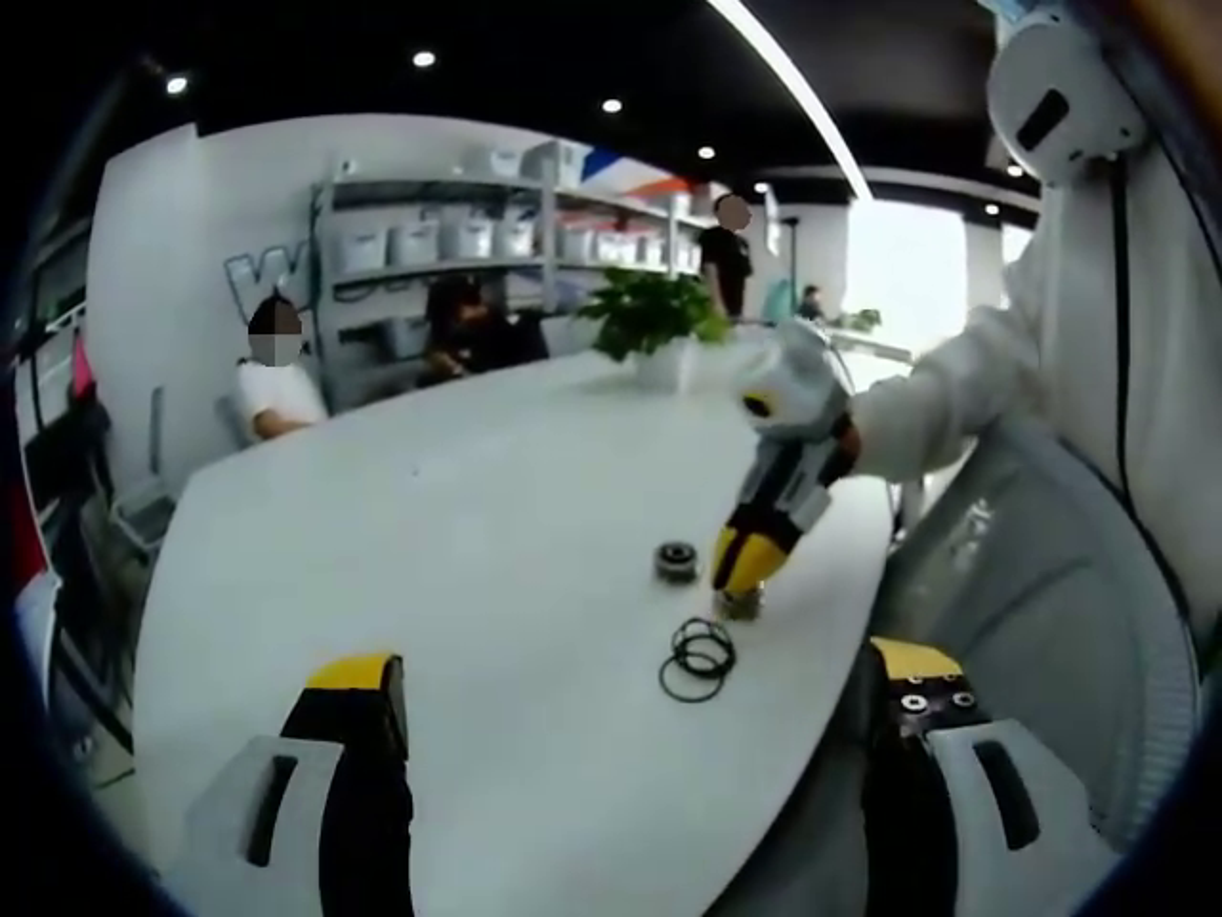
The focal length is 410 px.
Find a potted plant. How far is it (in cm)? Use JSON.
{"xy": [652, 316], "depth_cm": 87.2}
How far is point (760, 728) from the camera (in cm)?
20.4
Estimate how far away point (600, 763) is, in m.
0.19
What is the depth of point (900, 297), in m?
3.74
